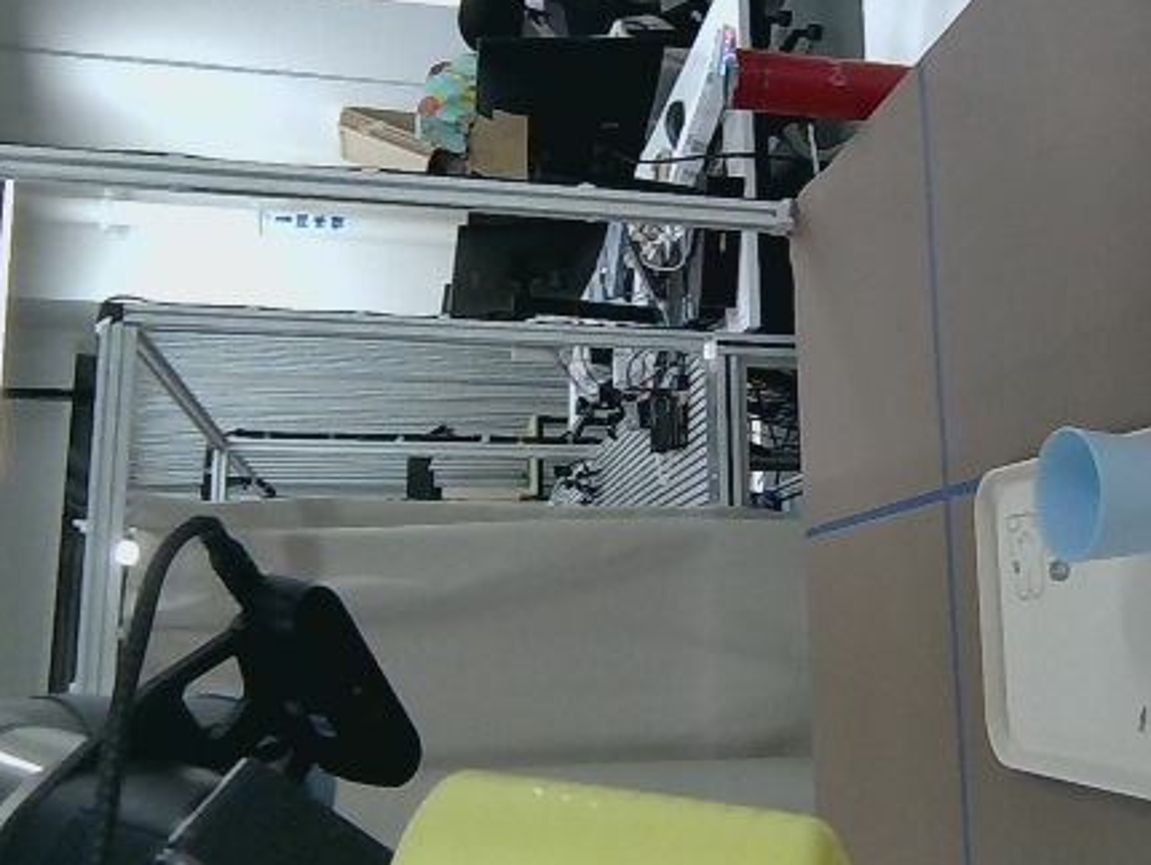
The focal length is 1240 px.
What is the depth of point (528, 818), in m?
0.28
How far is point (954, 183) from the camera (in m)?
1.06
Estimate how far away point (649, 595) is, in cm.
193.4
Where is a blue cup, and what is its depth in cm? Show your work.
Pixel: (1114, 496)
Endpoints: (1126, 437), (1126, 553)
Span in pixels = 553 − 437 = 116 px
Real span ≈ 6.5 cm
Distance = focal length × real span ÷ span in pixels = 1240 × 6.5 ÷ 116 = 69.5 cm
